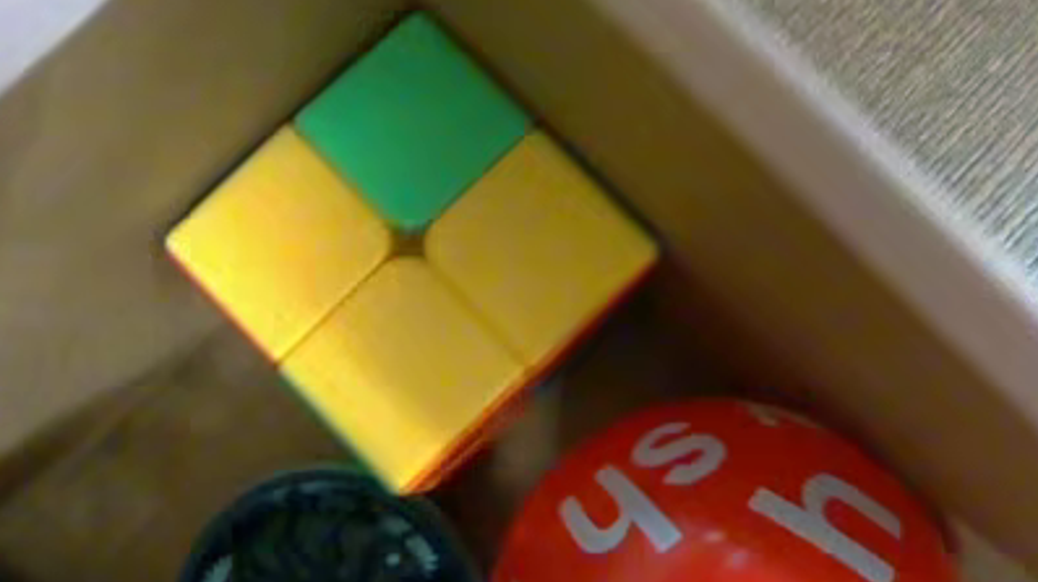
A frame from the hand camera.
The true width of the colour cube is 0.049 metres.
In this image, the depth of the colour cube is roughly 0.118 metres.
